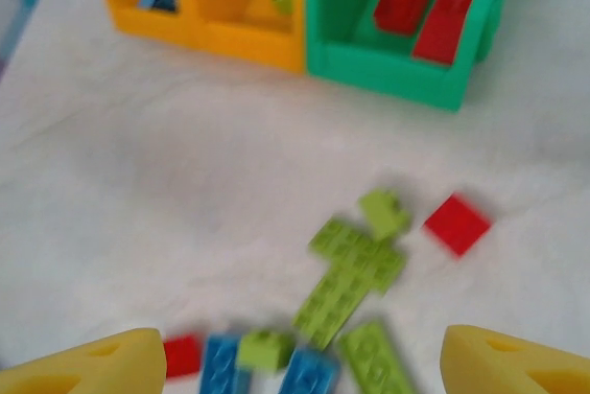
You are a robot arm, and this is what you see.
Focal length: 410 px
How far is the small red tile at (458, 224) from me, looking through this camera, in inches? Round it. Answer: 10in
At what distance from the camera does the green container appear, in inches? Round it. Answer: 12in
